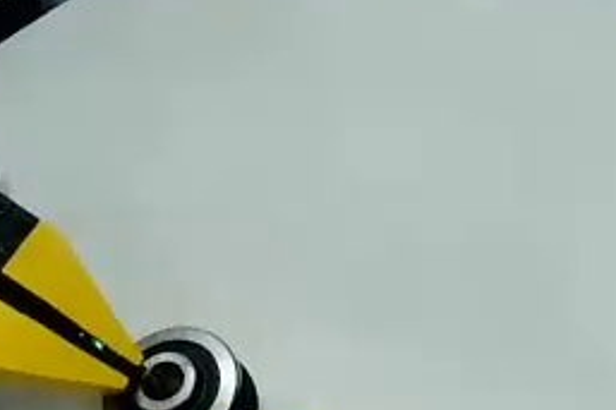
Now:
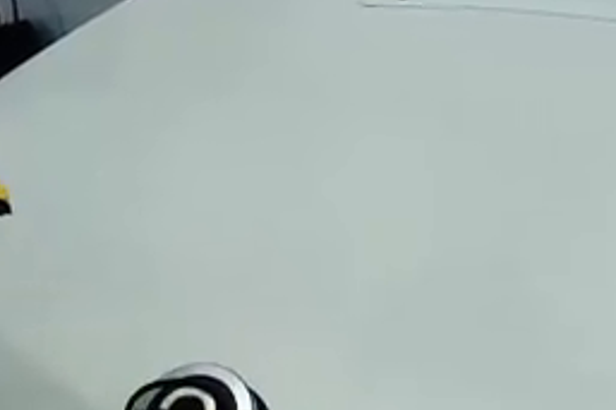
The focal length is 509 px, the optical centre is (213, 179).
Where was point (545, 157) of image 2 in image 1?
[568, 127]
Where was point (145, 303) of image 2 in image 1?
[133, 273]
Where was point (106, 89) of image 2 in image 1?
[104, 53]
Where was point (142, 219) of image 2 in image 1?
[134, 184]
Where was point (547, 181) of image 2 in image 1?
[571, 152]
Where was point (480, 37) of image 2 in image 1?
[496, 4]
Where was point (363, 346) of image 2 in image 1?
[371, 326]
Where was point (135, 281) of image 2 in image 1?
[123, 250]
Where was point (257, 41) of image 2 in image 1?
[262, 5]
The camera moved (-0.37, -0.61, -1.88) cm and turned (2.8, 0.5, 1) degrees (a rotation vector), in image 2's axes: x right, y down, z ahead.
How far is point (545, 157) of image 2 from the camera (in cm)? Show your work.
In image 1: (568, 127)
Lens distortion: too large to triangulate
Estimated depth ~ 20.6 cm
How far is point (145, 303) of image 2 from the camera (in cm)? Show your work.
In image 1: (133, 273)
Lens distortion: small
With the camera's turn undone = (133, 273) rotated by (-2.8, -0.5, -1) degrees = (129, 301)
Shift in x = 129 - 145 = -16 px
Pixels from centre = 129 - 213 = -84 px
Depth = (focal length * move right - pixels from centre * move ahead) / shift = (509 * (-0.37) - (-84) * (-1.88)) / (-16) = (-188.33 - 157.92) / (-16) = -346.25 / (-16) = 21.6 cm
